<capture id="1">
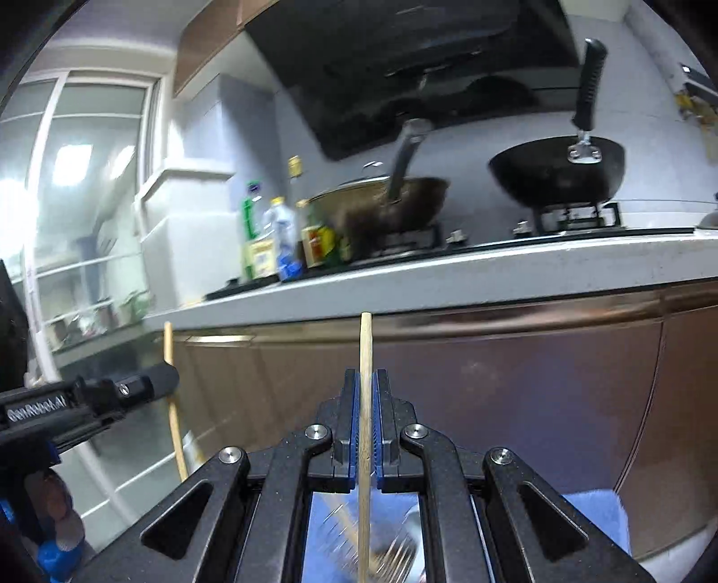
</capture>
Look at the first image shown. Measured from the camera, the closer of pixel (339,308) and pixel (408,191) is pixel (339,308).
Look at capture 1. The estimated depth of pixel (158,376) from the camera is 12 cm.
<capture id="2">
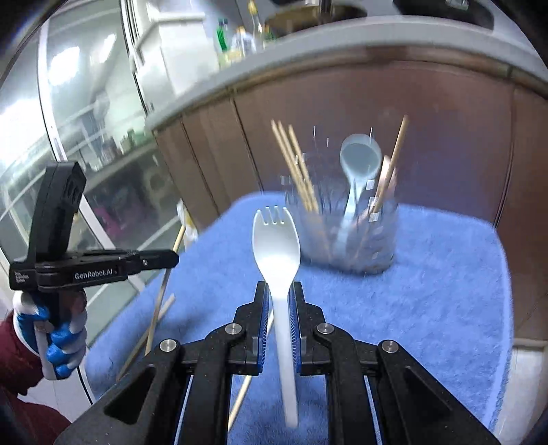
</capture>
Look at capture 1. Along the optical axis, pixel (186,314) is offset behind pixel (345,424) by 41 cm.
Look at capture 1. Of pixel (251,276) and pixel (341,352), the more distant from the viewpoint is pixel (251,276).
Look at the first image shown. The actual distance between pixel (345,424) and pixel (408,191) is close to 46 cm.
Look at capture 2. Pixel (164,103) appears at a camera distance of 53 cm.
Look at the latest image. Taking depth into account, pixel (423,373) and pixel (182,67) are 79 cm apart.
